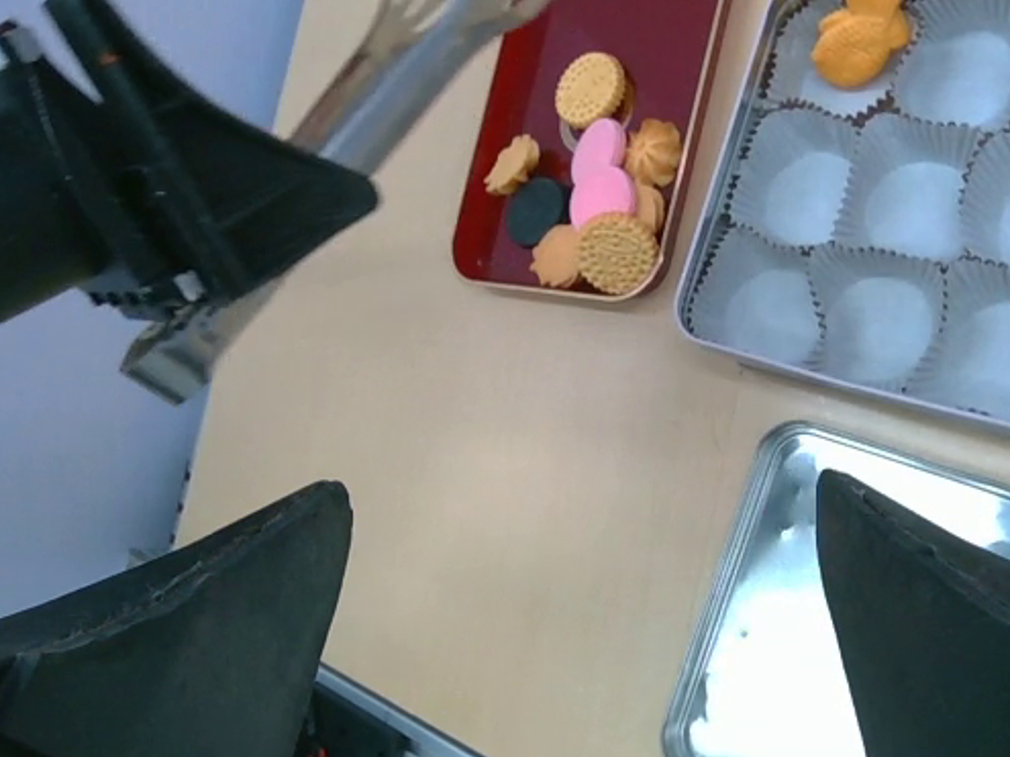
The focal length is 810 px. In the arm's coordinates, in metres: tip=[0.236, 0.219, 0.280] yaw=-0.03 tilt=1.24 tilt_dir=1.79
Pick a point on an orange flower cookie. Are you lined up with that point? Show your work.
Orange flower cookie: at (655, 143)
Going straight down, the gripper lands at: (941, 568)
Error right in the picture ≈ -0.117 m
Error up in the picture ≈ 0.241 m
Picture right, in the arm's axes = (cos(yaw), sin(yaw)) = (cos(-0.03), sin(-0.03)) = (1.000, -0.030)
Picture up, in the arm's axes = (-sin(yaw), cos(yaw)) = (0.030, 1.000)
Move = error right × picture right + error up × picture up = -0.117 × (1.000, -0.030) + 0.241 × (0.030, 1.000) = (-0.110, 0.245) m
Goal = tip + move = (0.236, 0.219) + (-0.110, 0.245) = (0.126, 0.464) m
Distance to move = √((-0.110)² + 0.245²) = 0.269 m
Lined up (within 0.02 m)? 0.269 ≥ 0.02, so no
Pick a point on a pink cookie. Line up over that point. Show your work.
Pink cookie: at (607, 192)
Going straight down, the gripper lands at: (941, 568)
Error right in the picture ≈ -0.142 m
Error up in the picture ≈ 0.212 m
Picture right, in the arm's axes = (cos(yaw), sin(yaw)) = (cos(-0.03), sin(-0.03)) = (1.000, -0.030)
Picture up, in the arm's axes = (-sin(yaw), cos(yaw)) = (0.030, 1.000)
Move = error right × picture right + error up × picture up = -0.142 × (1.000, -0.030) + 0.212 × (0.030, 1.000) = (-0.136, 0.216) m
Goal = tip + move = (0.236, 0.219) + (-0.136, 0.216) = (0.100, 0.435) m
Distance to move = √((-0.136)² + 0.216²) = 0.255 m
Lined up before the move (within 0.02 m)? 0.255 ≥ 0.02, so no
